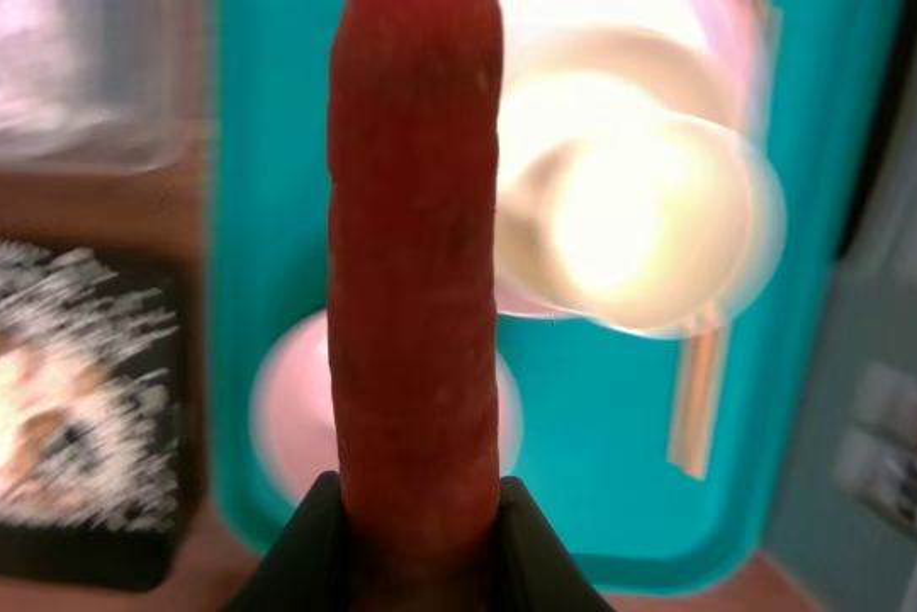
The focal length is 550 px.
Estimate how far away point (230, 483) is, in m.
0.312
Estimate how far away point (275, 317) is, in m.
0.299
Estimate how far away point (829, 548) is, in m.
0.256
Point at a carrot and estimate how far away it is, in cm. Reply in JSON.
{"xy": [416, 48], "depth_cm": 6.2}
